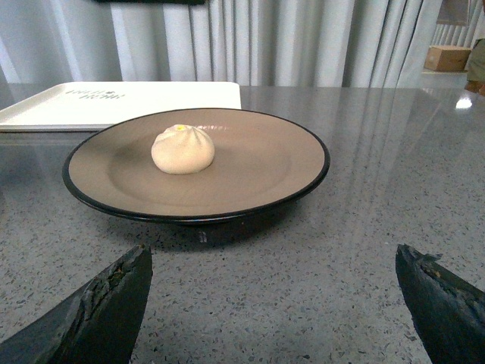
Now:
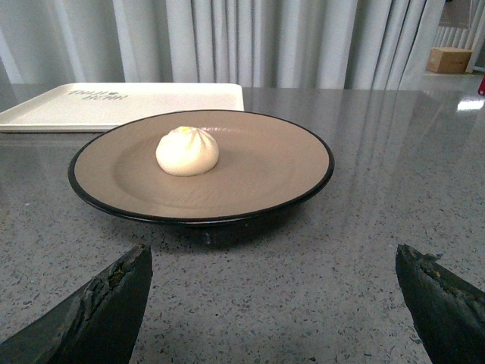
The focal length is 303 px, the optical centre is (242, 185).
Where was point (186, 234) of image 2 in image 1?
[182, 233]
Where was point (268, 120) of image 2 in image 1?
[264, 118]
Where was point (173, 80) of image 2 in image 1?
[170, 78]
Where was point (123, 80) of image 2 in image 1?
[121, 79]
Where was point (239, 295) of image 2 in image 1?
[233, 293]
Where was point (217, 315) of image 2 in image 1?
[211, 313]
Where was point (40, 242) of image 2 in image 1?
[35, 241]
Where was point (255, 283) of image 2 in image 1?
[250, 281]
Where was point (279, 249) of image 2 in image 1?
[274, 246]
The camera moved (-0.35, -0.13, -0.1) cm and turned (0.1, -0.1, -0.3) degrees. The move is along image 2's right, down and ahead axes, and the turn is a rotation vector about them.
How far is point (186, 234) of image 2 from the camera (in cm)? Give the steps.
Same point in image 1: (182, 233)
Lens distortion: small
With the camera's turn undone = (182, 233) rotated by (-0.1, 0.1, 0.3) degrees = (182, 233)
Shift in x = 182 - 186 = -4 px, too small to triangulate
Depth by eye: about 24.0 cm
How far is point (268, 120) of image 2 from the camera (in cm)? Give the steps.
Same point in image 1: (264, 118)
Lens distortion: small
With the camera's turn undone = (264, 118) rotated by (-0.1, 0.1, 0.3) degrees = (265, 119)
Shift in x = 265 - 268 = -3 px, too small to triangulate
Depth by eye: about 34.2 cm
